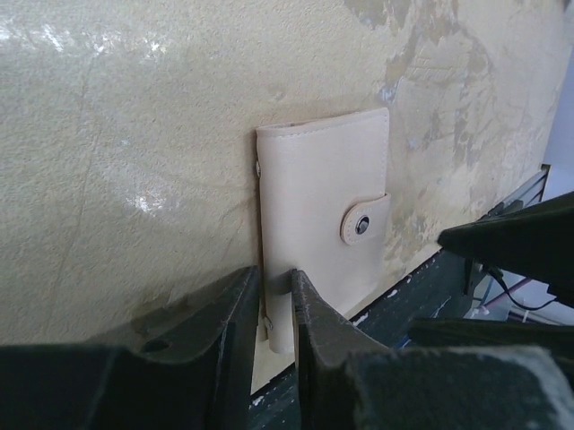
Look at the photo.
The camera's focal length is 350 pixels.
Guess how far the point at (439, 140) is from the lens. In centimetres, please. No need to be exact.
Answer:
26 cm
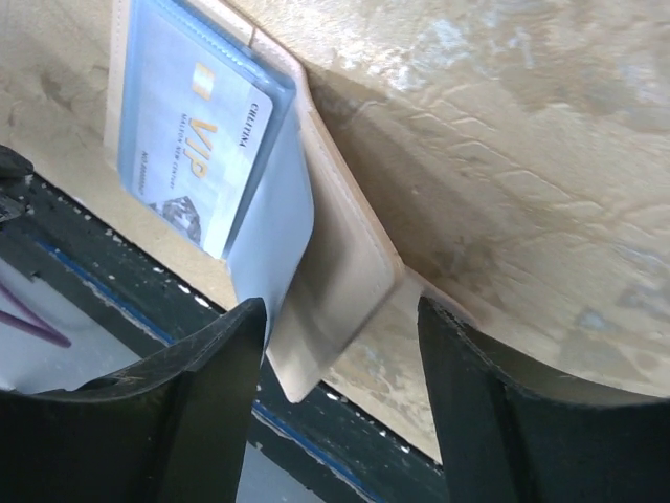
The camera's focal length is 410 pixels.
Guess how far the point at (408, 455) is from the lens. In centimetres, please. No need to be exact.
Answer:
22 cm
